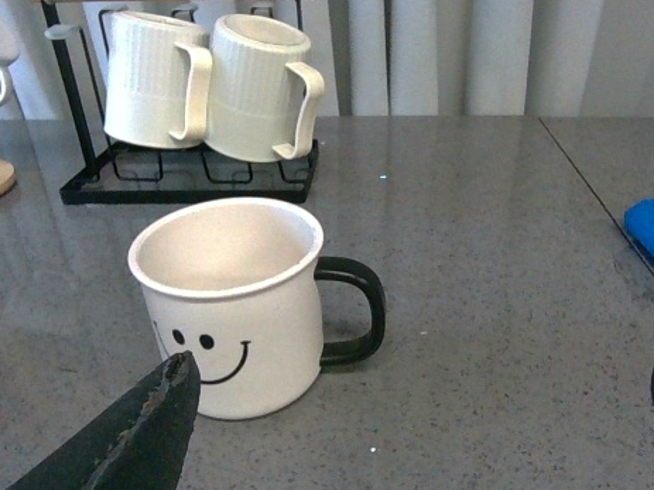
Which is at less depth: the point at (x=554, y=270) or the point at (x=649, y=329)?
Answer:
The point at (x=649, y=329)
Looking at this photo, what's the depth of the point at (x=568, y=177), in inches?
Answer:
Approx. 21.4 in
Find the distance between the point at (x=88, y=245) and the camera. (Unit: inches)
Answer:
Approx. 18.3 in
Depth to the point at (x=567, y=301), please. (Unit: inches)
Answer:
Approx. 14.7 in
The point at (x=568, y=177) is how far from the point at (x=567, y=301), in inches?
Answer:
Approx. 8.5 in
